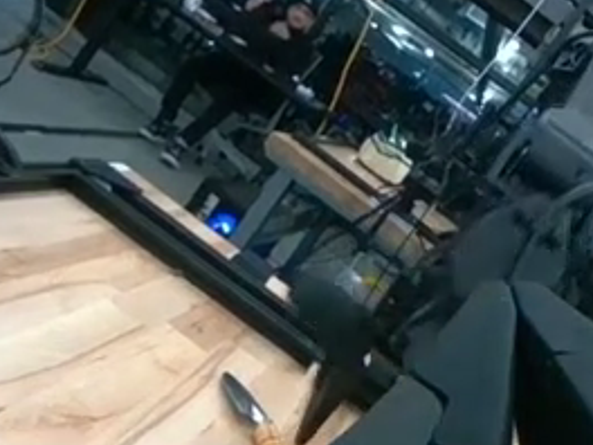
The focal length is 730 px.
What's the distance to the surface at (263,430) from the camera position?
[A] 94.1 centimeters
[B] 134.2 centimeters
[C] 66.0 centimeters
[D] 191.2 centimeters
C

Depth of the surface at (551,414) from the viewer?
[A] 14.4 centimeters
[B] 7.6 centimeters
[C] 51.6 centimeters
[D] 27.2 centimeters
B

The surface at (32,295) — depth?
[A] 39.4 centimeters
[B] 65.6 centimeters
B

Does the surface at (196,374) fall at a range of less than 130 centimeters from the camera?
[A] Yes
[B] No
A

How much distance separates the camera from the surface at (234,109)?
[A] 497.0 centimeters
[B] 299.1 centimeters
A

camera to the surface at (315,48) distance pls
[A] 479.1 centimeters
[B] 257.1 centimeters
A

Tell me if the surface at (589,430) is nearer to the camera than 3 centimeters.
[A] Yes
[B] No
B

